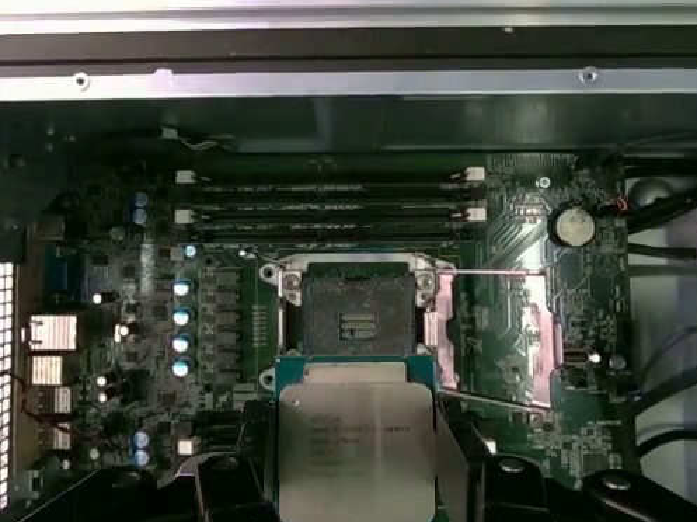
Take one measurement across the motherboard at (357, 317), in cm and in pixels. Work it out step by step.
Physical span ≈ 28.9 cm
Opposite edges: (54, 315), (629, 320)
Span in pixels = √((629 − 54)² + (320 − 315)²) = 575 px
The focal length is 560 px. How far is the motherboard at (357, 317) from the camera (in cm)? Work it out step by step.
Depth = focal length × physical span / span in pixels = 560 × 28.9 / 575 = 28.1 cm
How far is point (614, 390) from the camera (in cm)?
28.6
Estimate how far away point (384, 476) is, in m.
0.151
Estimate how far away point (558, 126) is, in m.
0.240
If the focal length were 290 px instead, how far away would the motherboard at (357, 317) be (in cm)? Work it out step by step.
Depth = focal length × physical span / span in pixels = 290 × 28.9 / 575 = 14.6 cm
